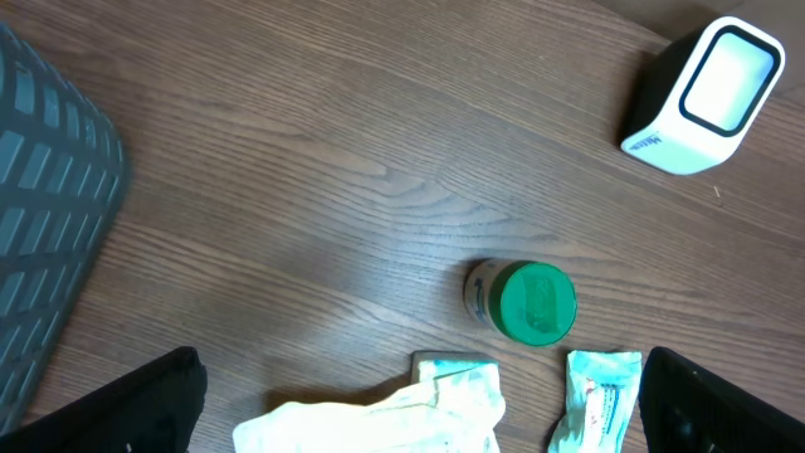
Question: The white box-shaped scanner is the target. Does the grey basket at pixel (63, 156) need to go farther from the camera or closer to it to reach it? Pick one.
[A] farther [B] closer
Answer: [A]

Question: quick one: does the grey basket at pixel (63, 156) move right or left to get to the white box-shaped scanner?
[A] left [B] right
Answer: [B]

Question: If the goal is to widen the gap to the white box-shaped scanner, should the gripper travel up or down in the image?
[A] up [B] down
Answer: [B]

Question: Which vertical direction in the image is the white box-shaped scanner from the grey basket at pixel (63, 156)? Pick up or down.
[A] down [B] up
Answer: [B]

